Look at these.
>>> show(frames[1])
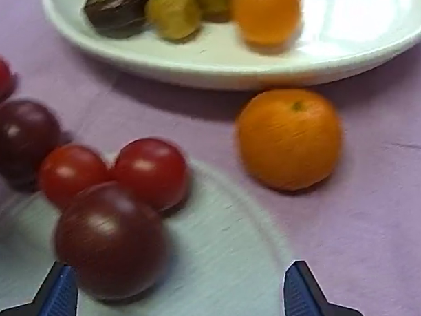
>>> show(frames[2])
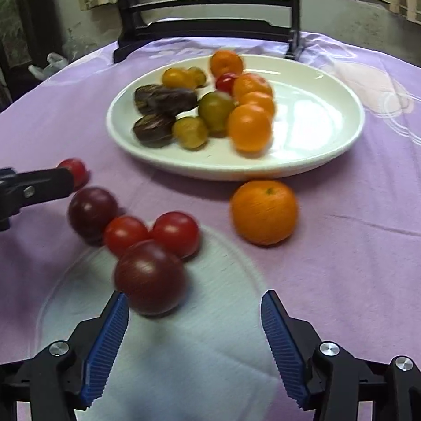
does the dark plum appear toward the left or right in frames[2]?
Left.
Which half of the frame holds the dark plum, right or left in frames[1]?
Left.
